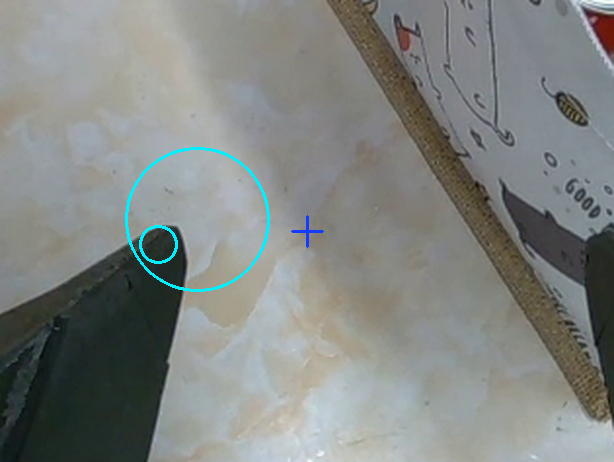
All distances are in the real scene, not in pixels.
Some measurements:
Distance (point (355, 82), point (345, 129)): 21 mm
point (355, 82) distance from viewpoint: 320 mm
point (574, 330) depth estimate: 307 mm
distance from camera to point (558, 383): 320 mm
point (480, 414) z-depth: 315 mm
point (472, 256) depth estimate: 320 mm
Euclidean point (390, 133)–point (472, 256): 62 mm
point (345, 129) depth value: 318 mm
